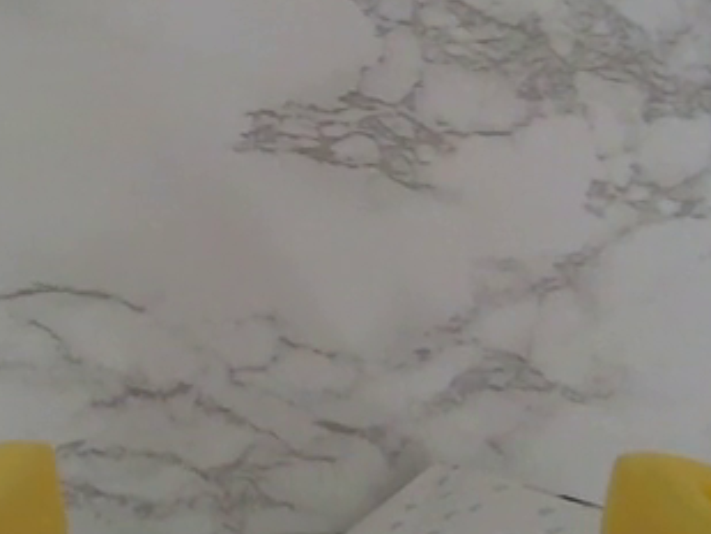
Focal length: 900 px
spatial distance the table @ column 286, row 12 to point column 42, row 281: 9.6 cm
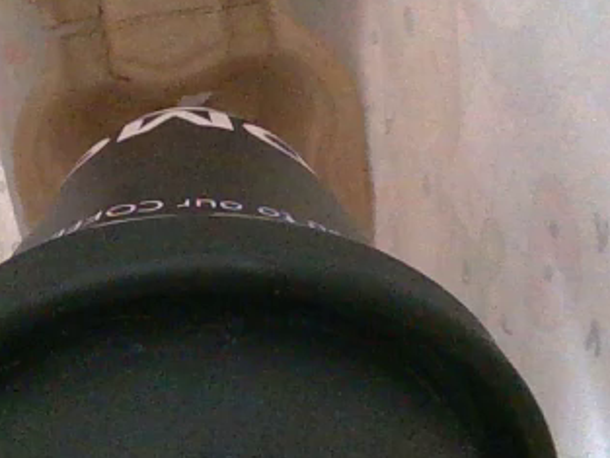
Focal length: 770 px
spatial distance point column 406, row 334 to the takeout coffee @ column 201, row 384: 2.3 cm
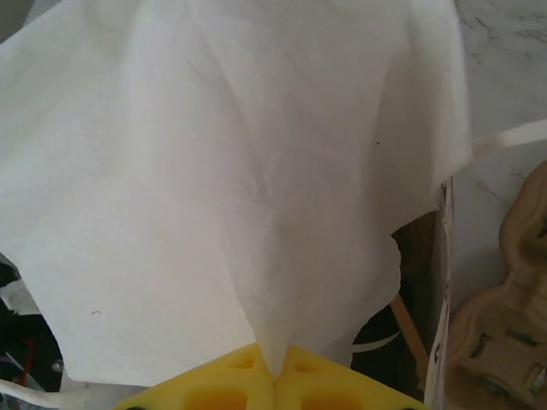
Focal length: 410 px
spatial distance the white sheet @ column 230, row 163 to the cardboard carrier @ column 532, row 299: 28.5 cm
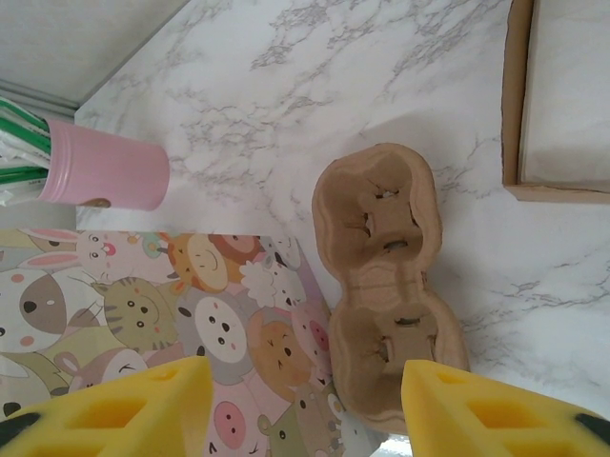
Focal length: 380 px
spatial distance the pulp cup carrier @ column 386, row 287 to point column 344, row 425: 11.5 cm
